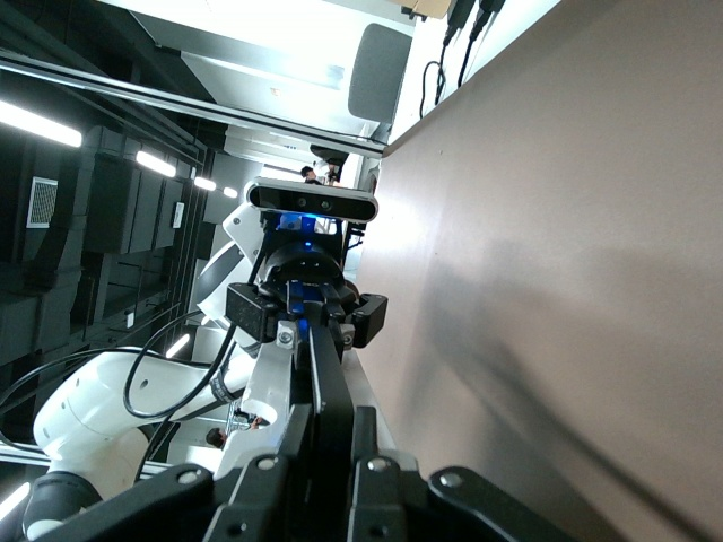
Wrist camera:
How far is the spot at pixel (266, 182) from me, looking through this camera? Report lengths in centimeters. Tell me briefly. Looks like 32.6 centimeters.
In three-dimensional space, how far apart are the spot at pixel (266, 182) and the spot at pixel (227, 461)? Report lengths in centimeters. Tell me briefly. 21.6 centimeters
Determine whether the spot at pixel (304, 198) is located at a distance greater than 80 centimeters from the camera. No.
Give me the depth of the spot at pixel (227, 461). Report lengths in centimeters. Tell me briefly. Depth: 16.1 centimeters.
I'm wondering how far the spot at pixel (454, 122) is from the spot at pixel (277, 261). Report lengths in centimeters. Tell me briefly. That's roughly 45.9 centimeters.
